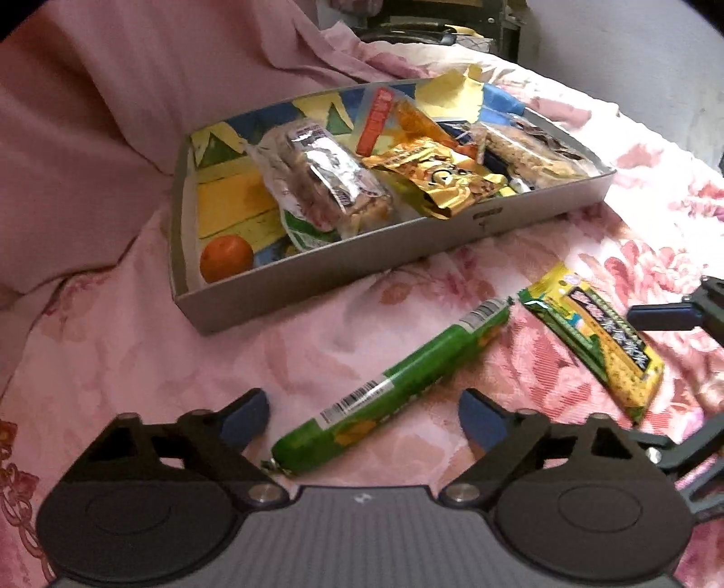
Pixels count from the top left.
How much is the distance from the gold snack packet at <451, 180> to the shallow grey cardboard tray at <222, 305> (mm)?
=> About 143 mm, straight-line.
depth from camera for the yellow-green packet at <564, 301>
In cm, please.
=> Maybe 17.7 cm.
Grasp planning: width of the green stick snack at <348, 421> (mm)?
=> Roughly 17 mm.
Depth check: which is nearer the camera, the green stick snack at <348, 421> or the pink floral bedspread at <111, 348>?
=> the green stick snack
